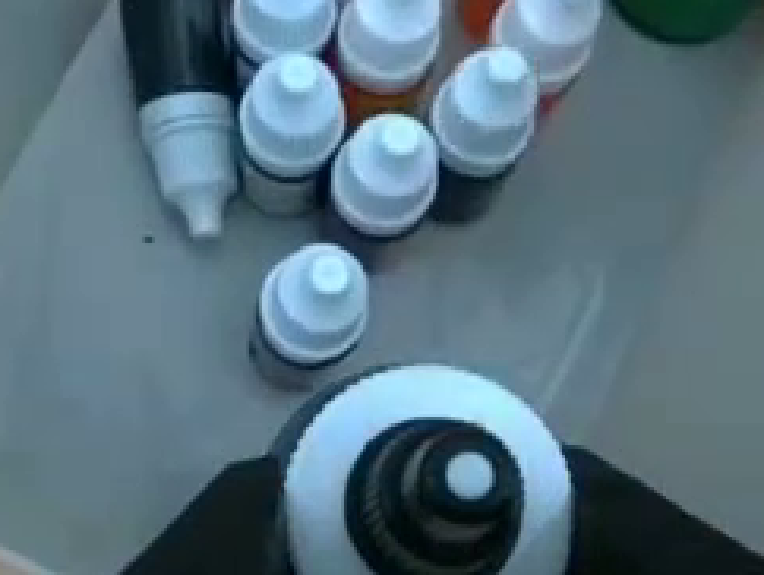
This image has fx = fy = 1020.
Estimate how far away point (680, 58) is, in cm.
21.1
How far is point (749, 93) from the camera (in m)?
0.207
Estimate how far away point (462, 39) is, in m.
0.204
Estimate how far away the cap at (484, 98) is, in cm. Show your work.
Physical size ≈ 2.1 cm
Edge pixels: (484, 52), (484, 175)
Size in the image = 175 - 52 = 123 px
Distance = focal length * physical size / size in the image = 1020 * 2.1 / 123 = 17.4 cm
